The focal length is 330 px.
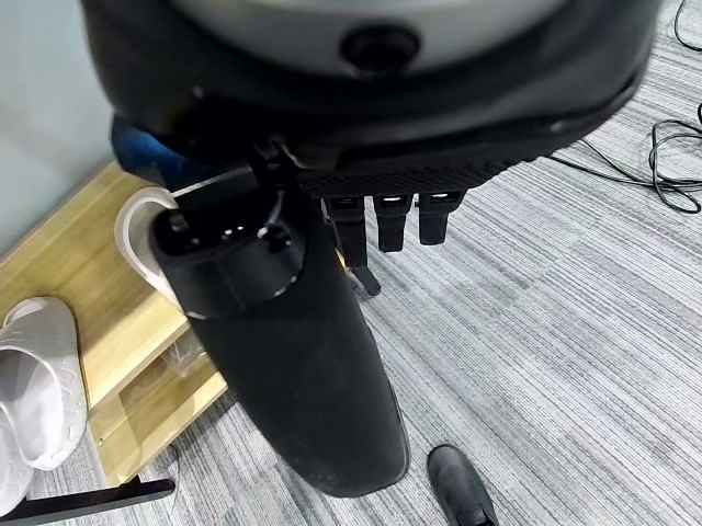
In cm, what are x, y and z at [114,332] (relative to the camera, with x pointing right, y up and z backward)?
(-29.0, -7.3, -40.9)

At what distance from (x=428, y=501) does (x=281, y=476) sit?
0.259 meters

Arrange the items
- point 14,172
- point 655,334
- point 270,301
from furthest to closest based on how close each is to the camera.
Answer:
point 655,334 > point 14,172 > point 270,301

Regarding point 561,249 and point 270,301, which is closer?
point 270,301

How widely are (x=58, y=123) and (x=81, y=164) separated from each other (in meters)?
0.051

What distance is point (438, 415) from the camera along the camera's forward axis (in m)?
0.585

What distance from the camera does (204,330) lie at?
6.2 centimetres

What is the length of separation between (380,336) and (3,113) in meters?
0.605

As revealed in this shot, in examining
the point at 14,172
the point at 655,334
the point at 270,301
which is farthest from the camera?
the point at 655,334

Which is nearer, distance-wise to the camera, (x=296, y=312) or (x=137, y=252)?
(x=296, y=312)

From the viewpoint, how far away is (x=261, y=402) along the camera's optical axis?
0.224 feet

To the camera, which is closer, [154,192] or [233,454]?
[154,192]

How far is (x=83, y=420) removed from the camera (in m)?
0.367

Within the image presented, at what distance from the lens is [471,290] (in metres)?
0.647

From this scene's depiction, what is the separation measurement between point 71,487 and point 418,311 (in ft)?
2.732

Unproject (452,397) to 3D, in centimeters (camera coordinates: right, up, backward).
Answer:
(18.1, -22.1, -59.0)

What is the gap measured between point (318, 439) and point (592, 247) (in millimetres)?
727

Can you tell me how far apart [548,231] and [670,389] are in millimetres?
320

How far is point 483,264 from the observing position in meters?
0.659

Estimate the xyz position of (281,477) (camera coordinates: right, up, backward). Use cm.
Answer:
(-12.5, -37.0, -60.1)

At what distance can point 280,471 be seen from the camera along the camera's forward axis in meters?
0.604

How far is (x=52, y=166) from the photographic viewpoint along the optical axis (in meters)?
0.395

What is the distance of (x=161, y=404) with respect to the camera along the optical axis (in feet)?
2.030
